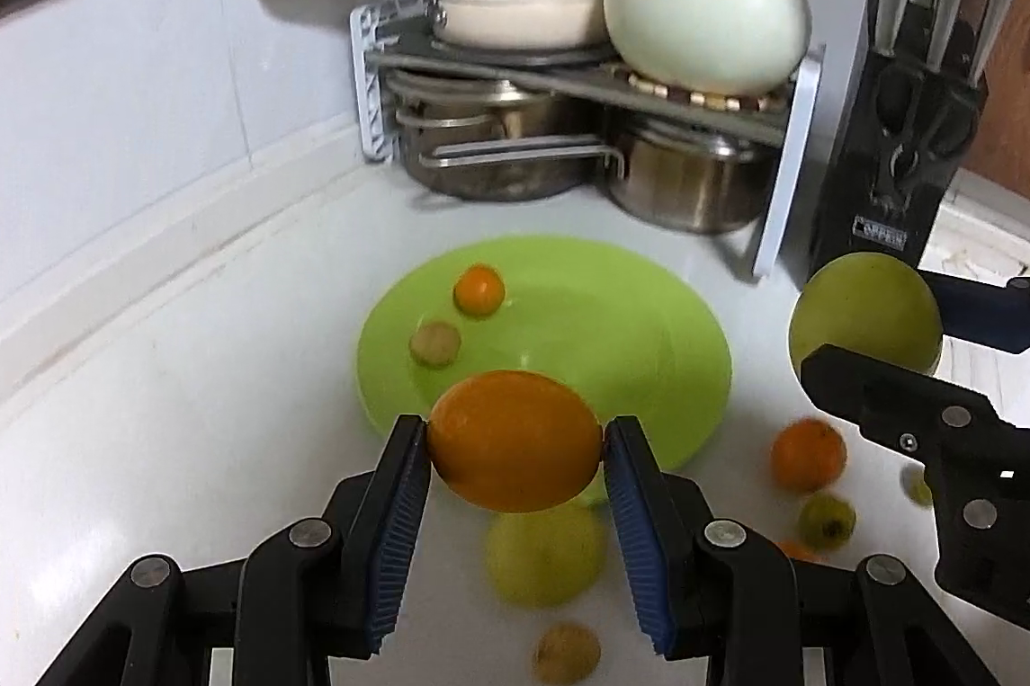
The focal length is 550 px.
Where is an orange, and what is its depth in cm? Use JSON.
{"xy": [515, 440], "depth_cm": 10.7}
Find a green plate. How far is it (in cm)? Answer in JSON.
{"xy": [590, 314], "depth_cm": 36.9}
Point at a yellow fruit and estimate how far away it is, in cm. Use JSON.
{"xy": [540, 557], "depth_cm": 19.7}
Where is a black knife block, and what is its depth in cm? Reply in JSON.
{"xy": [909, 131], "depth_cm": 27.9}
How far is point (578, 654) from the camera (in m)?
0.180
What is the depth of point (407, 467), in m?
0.102
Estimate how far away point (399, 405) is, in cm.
29.1
